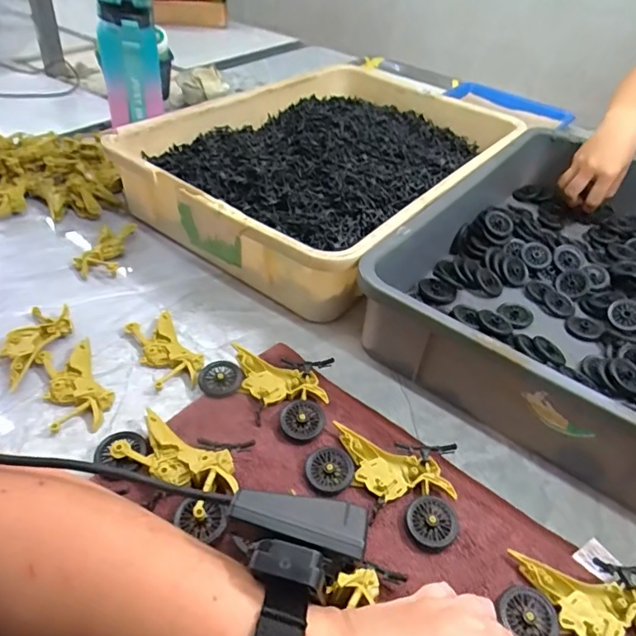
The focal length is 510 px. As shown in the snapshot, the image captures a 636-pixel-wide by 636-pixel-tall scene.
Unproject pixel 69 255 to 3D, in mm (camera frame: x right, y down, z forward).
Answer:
(-279, -70, 572)

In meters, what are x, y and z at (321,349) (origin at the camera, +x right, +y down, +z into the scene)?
(0.004, 0.032, 0.507)

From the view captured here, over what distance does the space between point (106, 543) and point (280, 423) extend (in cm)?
20.4

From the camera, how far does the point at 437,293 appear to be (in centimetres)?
57.0

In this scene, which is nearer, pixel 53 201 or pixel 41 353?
pixel 41 353

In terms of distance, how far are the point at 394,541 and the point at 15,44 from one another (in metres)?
1.115

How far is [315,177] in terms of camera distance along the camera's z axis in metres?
0.665

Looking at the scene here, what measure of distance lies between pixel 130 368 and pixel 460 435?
30.4cm

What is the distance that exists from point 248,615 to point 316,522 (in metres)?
0.051

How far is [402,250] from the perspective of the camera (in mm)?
501

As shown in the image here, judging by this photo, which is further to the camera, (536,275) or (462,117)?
(462,117)

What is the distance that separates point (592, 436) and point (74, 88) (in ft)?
3.235

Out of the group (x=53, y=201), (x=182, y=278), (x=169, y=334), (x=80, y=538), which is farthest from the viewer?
(x=53, y=201)

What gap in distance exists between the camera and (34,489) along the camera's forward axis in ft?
0.799

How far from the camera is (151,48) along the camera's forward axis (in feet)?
2.384

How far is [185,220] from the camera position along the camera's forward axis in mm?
585

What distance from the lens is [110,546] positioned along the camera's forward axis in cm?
23.4

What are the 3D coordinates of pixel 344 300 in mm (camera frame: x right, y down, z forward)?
(28, -19, 534)

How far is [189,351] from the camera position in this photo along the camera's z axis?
475 mm

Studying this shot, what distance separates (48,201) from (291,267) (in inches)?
14.13

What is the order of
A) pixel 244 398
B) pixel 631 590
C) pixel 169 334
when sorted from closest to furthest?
1. pixel 631 590
2. pixel 244 398
3. pixel 169 334

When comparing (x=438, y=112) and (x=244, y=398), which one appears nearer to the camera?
(x=244, y=398)

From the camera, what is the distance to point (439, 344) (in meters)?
0.437
